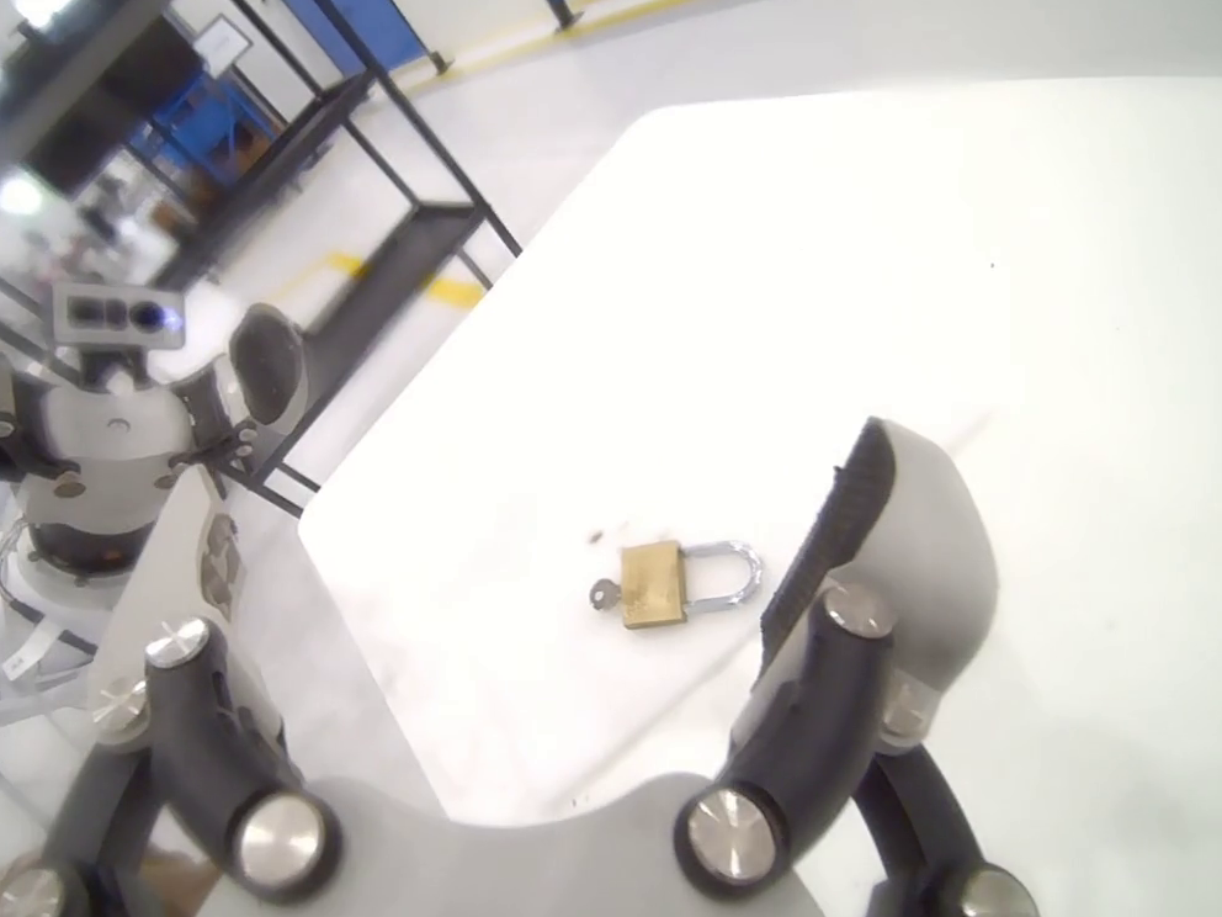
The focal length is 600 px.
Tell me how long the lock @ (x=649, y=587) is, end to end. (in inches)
About 3.8 in.
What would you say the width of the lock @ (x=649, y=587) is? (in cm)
About 4.4 cm.
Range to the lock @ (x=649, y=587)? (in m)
About 0.322 m.
